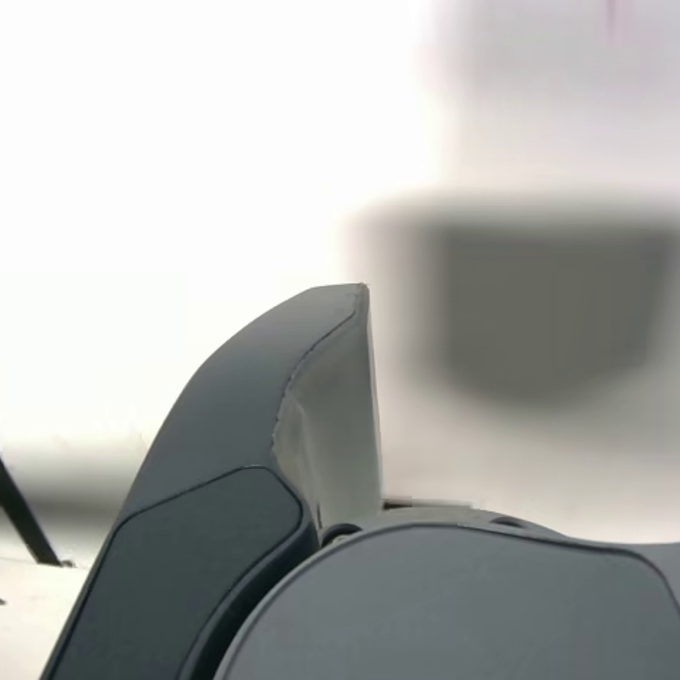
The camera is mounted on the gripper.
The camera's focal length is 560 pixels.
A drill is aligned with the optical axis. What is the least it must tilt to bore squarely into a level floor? 36 degrees
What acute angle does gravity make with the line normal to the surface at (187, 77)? 0 degrees
